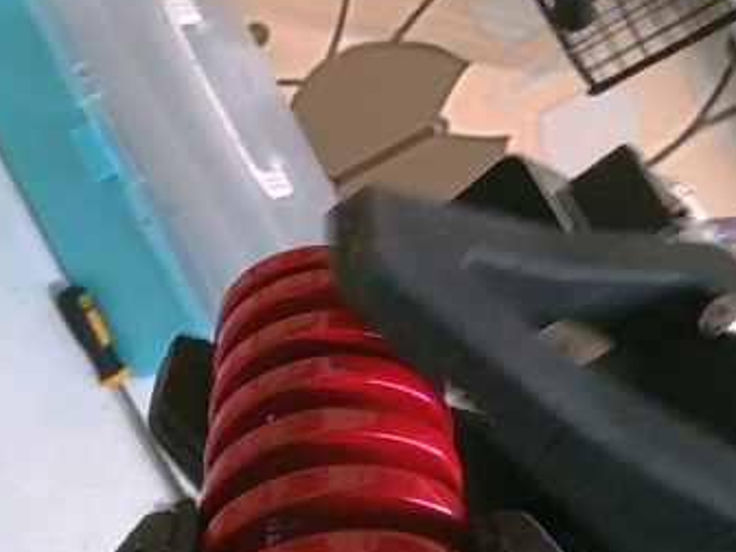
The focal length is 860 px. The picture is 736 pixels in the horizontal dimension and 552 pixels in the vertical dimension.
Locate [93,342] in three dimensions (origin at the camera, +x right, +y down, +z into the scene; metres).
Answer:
(-0.156, 0.038, 0.481)

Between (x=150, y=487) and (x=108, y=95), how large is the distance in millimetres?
222

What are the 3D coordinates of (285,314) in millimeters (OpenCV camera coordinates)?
(-10, 5, 105)

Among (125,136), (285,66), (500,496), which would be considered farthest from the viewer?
(285,66)

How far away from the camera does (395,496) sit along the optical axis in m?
0.084

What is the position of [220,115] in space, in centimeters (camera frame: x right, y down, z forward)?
(-8.4, -9.1, 48.2)

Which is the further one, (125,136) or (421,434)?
(125,136)

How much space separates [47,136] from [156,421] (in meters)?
0.409

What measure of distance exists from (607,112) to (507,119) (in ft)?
0.203

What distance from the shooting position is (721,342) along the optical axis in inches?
4.95

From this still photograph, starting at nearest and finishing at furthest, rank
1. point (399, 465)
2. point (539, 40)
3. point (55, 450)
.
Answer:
point (399, 465)
point (55, 450)
point (539, 40)

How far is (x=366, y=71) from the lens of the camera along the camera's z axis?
1.856 feet

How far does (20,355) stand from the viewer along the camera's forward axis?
44.0 cm

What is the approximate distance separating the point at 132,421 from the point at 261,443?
0.432 metres

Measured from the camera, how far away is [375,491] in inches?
3.29

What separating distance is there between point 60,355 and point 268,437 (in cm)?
41.0

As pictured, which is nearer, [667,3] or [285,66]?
[667,3]

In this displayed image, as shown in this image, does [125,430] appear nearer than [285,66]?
Yes

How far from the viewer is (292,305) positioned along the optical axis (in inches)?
4.14

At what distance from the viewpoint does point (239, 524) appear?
0.084 m

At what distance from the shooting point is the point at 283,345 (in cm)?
10.0

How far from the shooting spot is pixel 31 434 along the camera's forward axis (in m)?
0.426
